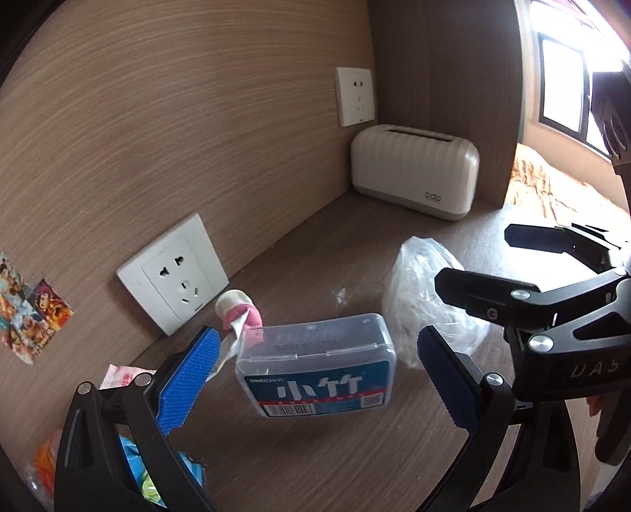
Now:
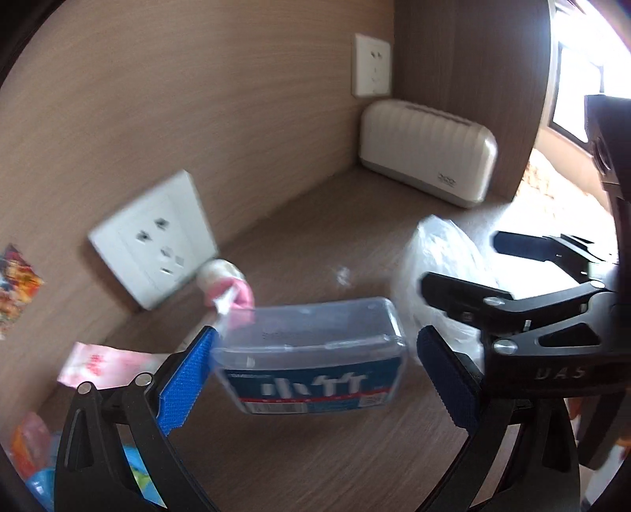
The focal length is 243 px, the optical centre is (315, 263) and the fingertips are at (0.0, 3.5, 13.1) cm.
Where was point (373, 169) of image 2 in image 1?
[365, 194]
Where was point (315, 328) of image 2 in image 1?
[318, 340]
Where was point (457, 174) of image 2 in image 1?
[442, 189]
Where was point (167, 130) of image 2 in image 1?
[177, 179]
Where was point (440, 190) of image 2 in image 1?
[427, 207]
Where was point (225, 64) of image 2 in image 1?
[221, 113]
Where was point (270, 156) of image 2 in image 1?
[270, 193]
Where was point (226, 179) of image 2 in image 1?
[232, 217]
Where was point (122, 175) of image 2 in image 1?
[141, 219]
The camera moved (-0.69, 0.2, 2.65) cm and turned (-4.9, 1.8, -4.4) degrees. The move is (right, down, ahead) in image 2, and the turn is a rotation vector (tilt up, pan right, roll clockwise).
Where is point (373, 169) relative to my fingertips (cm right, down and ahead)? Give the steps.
Match in image 1: (365, 194)
Lens distortion: small
Without the rotation = (365, 194) rotated by (4.9, -1.8, 4.4) degrees = (364, 175)
Shift in x = 364 − 373 = -9 px, too small to triangulate
Estimated depth ≈ 29.5 cm
Right of the camera ≈ 7.5 cm
Down from the camera ≈ -12.3 cm
Offset = (right, down, depth) − fingertips = (7.5, -12.3, 29.5) − (0.0, 3.5, 13.1) = (7.5, -15.8, 16.4) cm
Would closing now pinch that exact spot? no
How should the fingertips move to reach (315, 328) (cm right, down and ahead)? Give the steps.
Match in image 1: (318, 340)
Lens distortion: too large to triangulate
Estimated depth ≈ 9.8 cm
Right of the camera = (x − centre x) × depth ÷ focal length = (315 − 315) × 9.8 ÷ 243 = 0.0 cm
Down from the camera = (y − centre y) × depth ÷ focal length = (328 − 263) × 9.8 ÷ 243 = 2.6 cm
Offset = (right, down, depth) − fingertips = (0.0, 2.6, 9.8) − (0.0, 3.5, 13.1) = (0.0, -0.9, -3.3) cm
Would closing now pinch that exact spot? maybe
